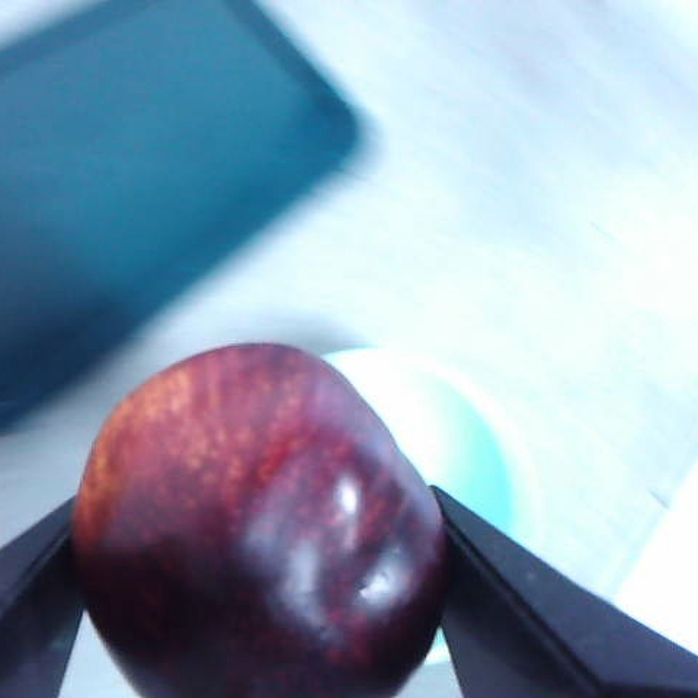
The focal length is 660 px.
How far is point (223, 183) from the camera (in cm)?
34.4
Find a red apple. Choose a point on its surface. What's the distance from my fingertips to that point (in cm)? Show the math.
Where the fingertips would meet: at (266, 508), depth ≈ 12.3 cm
Red apple: at (258, 531), depth ≈ 8.5 cm
Ahead = object depth − fingertip depth = 8.5 − 12.3 = -3.8 cm
Right of the fingertips ≈ -0.1 cm
Down from the fingertips ≈ -0.6 cm
Distance = √(ahead² + right² + down²) = √((-3.8)² + (-0.1)² + (-0.6)²) = 3.8 cm
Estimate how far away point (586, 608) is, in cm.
8.0
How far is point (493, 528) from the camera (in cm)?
10.3
